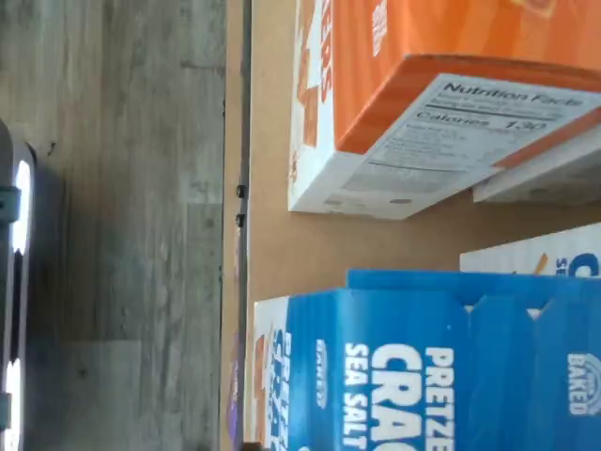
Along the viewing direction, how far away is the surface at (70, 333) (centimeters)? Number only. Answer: 96.9
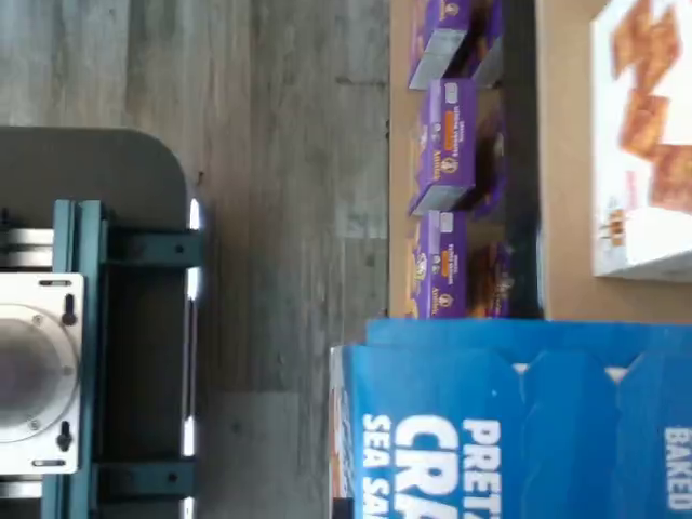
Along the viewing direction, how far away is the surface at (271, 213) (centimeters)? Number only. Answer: 104.7
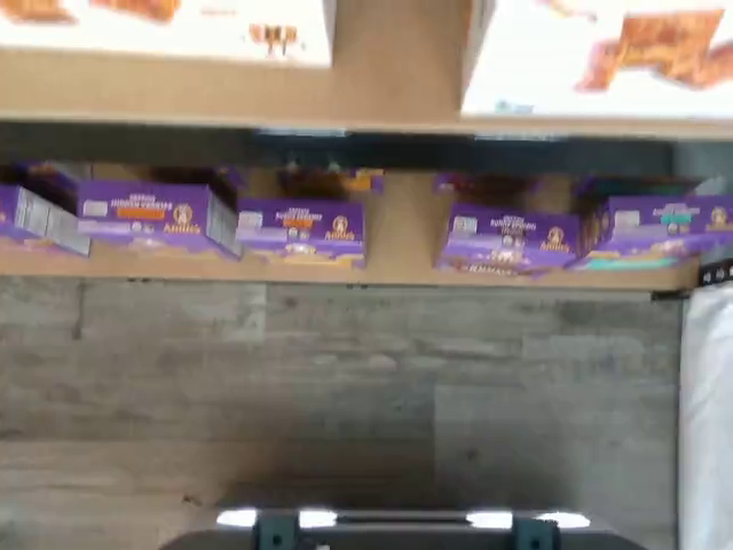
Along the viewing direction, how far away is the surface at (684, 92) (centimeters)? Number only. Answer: 25.2
